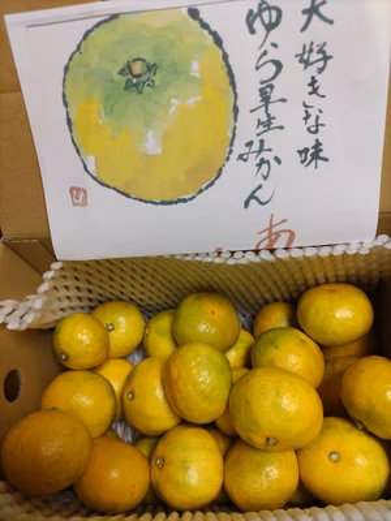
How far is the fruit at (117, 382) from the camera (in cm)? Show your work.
Endpoints: (128, 361), (116, 419)
Real size: about 6.0 cm
Apparent size = sqrt((128 - 116)^2 + (419 - 361)^2) = 59 px
Focal length: about 390 px
Depth = focal length * real size / apparent size = 390 * 6.0 / 59 = 39.7 cm
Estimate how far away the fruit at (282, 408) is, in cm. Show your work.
Endpoints: (228, 408), (323, 408)
Real size: about 7.3 cm
Apparent size = 323 - 228 = 95 px
Depth = focal length * real size / apparent size = 390 * 7.3 / 95 = 30.0 cm
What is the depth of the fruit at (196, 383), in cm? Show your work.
Endpoints: (197, 342), (198, 424)
Real size: about 6.6 cm
Apparent size = sqrt((198 - 197)^2 + (424 - 342)^2) = 82 px
Depth = focal length * real size / apparent size = 390 * 6.6 / 82 = 31.4 cm
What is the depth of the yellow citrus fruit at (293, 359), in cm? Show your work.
Endpoints: (253, 344), (324, 368)
Real size: about 6.9 cm
Apparent size = sqrt((324 - 253)^2 + (368 - 344)^2) = 75 px
Depth = focal length * real size / apparent size = 390 * 6.9 / 75 = 35.9 cm
